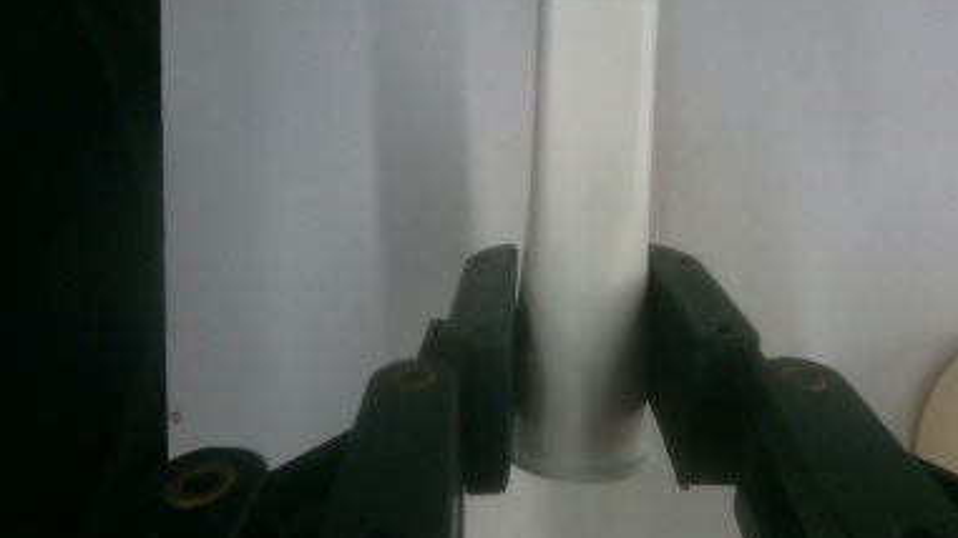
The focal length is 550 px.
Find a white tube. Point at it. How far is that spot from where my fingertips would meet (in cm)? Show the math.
Where the fingertips would meet: pixel (572, 283), depth ≈ 11.2 cm
White tube: pixel (579, 416), depth ≈ 7.5 cm
Ahead = object depth - fingertip depth = 7.5 - 11.2 = -3.7 cm
Right of the fingertips ≈ -0.2 cm
Down from the fingertips ≈ 1.6 cm
Straight-line distance = √(ahead² + right² + down²) = √((-3.7)² + (-0.2)² + 1.6²) = 4.0 cm
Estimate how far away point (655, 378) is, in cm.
7.7
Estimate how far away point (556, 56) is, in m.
0.077
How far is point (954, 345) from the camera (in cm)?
21.3
